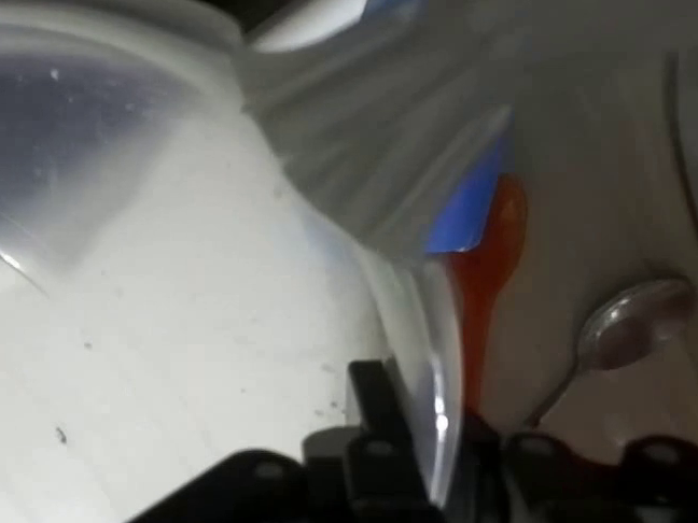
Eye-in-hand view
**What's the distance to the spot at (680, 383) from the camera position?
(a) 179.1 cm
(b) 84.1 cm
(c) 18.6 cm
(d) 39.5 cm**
(d) 39.5 cm

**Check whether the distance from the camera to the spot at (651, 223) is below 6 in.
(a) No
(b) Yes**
(a) No

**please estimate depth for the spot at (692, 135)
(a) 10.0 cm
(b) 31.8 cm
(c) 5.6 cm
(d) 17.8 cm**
(b) 31.8 cm

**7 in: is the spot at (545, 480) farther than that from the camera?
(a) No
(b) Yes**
(a) No

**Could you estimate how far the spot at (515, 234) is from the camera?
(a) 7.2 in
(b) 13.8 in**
(b) 13.8 in

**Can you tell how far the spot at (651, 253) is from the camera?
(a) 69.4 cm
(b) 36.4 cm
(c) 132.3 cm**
(b) 36.4 cm

